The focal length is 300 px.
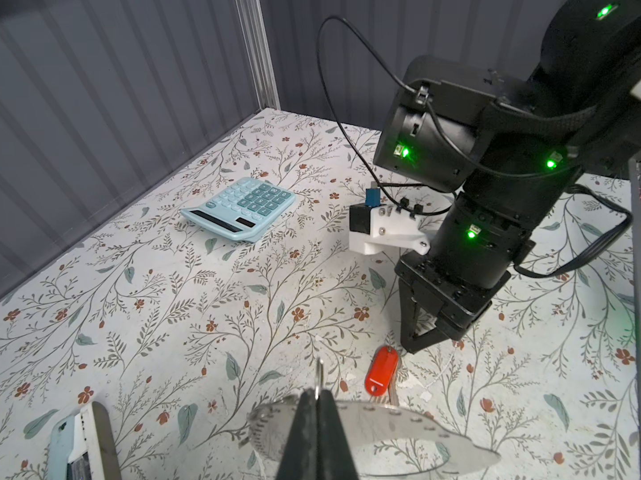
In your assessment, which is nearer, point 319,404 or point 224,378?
point 319,404

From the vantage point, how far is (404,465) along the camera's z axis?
0.846 ft

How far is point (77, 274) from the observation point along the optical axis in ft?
1.449

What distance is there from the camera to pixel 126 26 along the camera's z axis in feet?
1.578

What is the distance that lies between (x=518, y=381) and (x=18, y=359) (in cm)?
56.2

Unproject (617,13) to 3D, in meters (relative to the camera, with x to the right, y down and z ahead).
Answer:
(0.141, -0.101, 0.144)

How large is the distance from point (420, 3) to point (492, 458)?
1.914ft

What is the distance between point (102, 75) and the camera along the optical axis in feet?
1.558

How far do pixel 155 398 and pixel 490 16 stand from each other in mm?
658

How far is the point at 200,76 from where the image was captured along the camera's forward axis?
0.618 meters

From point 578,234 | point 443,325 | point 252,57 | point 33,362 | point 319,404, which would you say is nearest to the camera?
point 319,404

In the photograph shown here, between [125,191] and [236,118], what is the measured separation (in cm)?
30.8

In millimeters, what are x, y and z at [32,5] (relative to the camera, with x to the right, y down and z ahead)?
(-381, -291, 386)

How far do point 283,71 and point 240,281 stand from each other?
1.764 ft

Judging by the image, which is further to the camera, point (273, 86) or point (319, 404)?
point (273, 86)

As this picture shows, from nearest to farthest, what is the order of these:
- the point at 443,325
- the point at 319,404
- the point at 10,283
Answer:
the point at 319,404 < the point at 443,325 < the point at 10,283

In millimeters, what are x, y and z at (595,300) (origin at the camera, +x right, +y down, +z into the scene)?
(304, 62, 336)

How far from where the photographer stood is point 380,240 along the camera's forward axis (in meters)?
0.285

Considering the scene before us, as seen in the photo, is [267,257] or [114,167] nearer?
[267,257]

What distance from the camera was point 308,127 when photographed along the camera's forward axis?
25.85 inches

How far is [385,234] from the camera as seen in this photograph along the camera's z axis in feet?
0.954

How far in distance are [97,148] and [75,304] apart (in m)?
0.250

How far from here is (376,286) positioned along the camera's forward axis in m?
0.376
